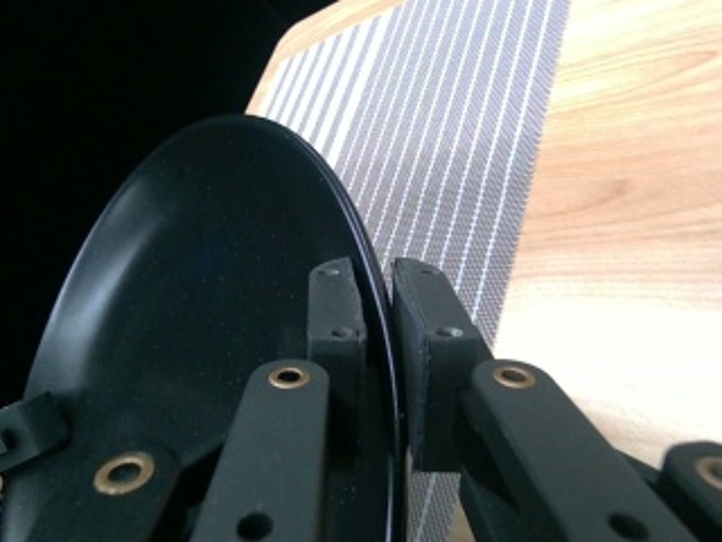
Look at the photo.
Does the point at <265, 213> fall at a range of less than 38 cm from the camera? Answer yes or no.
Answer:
yes
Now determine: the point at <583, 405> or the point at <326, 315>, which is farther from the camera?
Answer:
point at <583, 405>
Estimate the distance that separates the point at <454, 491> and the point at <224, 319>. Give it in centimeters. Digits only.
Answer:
11.5
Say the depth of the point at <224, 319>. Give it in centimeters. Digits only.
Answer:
16.4
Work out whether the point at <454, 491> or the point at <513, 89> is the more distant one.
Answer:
point at <513, 89>
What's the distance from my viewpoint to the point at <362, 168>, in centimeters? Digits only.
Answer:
33.4
